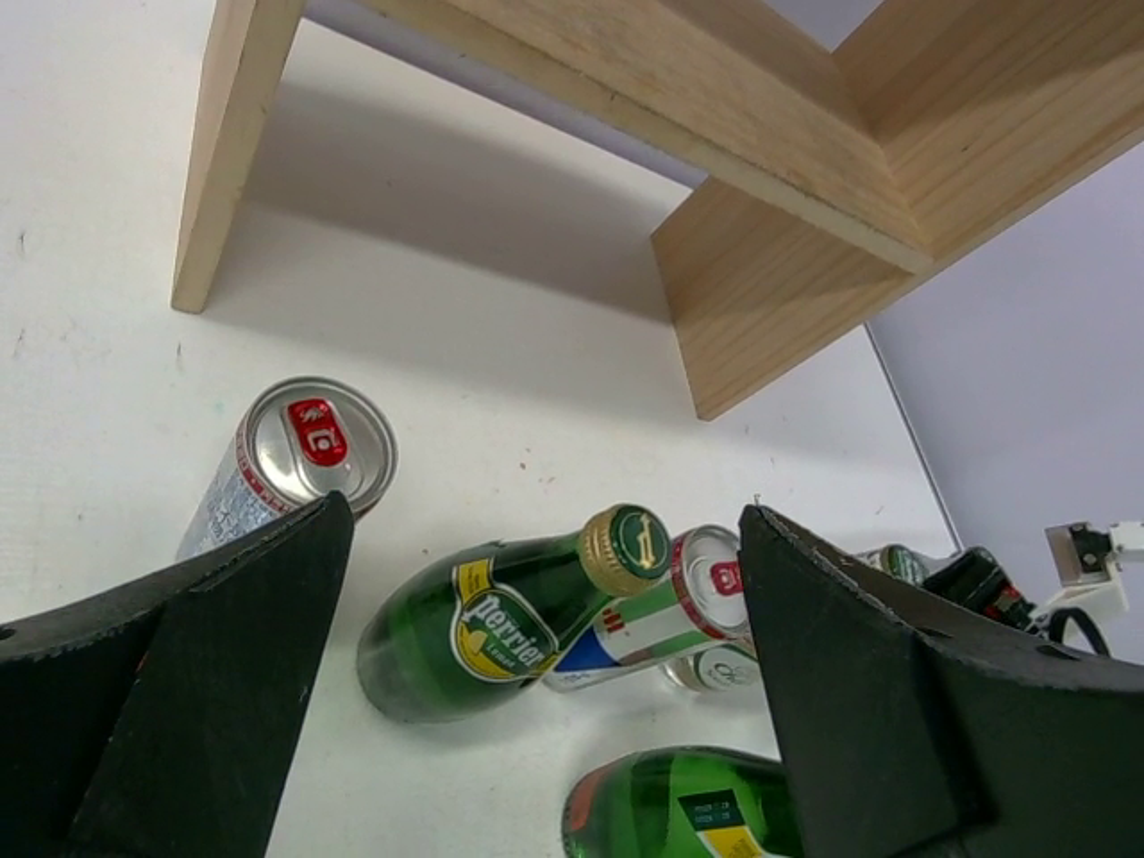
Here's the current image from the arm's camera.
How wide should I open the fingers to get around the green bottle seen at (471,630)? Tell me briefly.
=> Looks like 53 mm.
